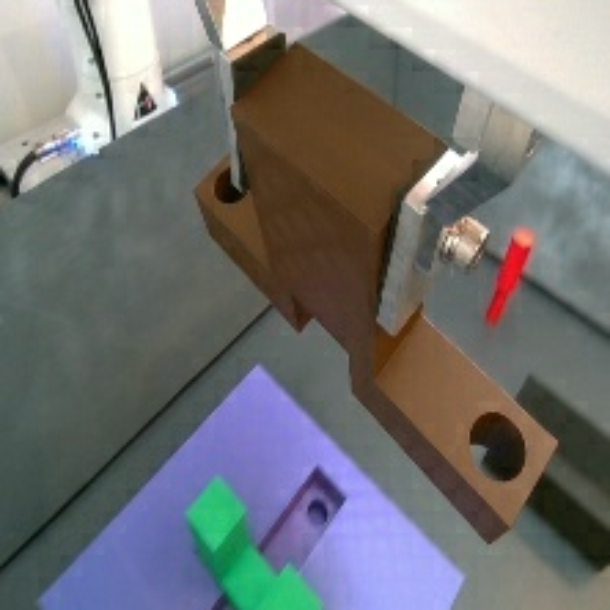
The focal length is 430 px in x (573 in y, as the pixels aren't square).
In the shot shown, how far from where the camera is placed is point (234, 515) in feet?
0.975

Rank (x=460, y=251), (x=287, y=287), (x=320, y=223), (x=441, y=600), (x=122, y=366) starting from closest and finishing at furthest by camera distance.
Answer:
(x=460, y=251)
(x=320, y=223)
(x=287, y=287)
(x=441, y=600)
(x=122, y=366)

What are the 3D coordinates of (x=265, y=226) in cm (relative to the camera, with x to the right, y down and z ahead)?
(-1.7, -2.6, 18.8)

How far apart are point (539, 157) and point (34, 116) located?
80.3cm

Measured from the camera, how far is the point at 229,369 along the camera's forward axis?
0.496m

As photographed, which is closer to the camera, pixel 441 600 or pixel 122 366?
pixel 441 600

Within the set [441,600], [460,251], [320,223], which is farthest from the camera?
[441,600]

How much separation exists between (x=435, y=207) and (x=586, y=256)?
0.551m

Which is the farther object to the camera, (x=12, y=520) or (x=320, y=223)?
(x=12, y=520)

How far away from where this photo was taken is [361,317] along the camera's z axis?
162mm

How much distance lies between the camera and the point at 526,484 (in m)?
0.166

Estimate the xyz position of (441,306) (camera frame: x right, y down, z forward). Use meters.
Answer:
(0.176, 0.002, 0.561)

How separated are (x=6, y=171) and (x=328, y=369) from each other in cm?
55.7

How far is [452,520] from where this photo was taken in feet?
1.351

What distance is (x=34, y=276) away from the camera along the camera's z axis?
1.281 feet

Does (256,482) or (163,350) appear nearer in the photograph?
(256,482)

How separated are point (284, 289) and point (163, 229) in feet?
0.954

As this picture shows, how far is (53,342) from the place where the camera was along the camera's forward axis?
15.67 inches

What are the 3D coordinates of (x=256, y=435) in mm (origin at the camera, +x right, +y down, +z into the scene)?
(-44, 90, 391)

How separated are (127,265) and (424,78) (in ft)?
1.633

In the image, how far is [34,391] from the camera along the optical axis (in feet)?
1.271

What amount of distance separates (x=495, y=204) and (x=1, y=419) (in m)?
0.620

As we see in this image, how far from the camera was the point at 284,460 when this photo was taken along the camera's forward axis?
1.245 ft
